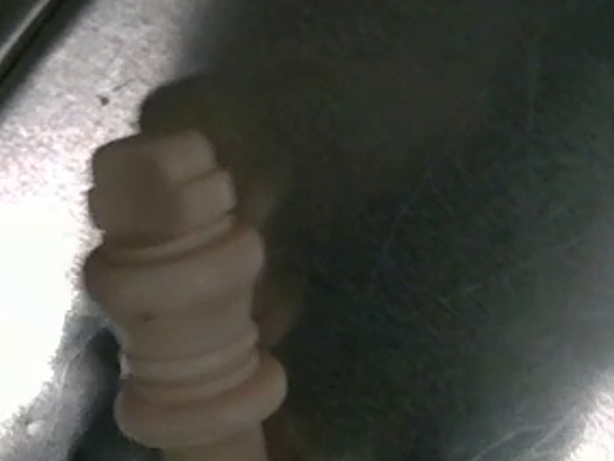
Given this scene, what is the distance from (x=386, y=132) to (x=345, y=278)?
0.64 inches

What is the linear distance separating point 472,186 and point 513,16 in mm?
17

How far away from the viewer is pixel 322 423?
9.6cm

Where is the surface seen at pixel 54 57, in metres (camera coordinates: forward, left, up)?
(0.085, 0.026, 0.018)

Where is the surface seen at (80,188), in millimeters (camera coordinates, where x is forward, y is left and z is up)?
(89, 24, 5)

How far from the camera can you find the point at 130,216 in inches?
3.23

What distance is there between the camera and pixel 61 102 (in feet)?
0.285

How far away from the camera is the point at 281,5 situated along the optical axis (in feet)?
0.275

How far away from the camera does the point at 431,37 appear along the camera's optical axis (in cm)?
8.4

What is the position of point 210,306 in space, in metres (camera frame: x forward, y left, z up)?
(0.081, 0.009, -0.007)

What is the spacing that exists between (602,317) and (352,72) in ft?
0.122

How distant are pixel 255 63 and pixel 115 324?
3.0 cm

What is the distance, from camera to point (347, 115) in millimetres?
87

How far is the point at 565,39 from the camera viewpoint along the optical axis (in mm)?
84

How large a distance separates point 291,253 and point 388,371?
17mm

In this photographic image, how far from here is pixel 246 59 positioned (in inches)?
3.36

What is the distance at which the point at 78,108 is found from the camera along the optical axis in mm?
87
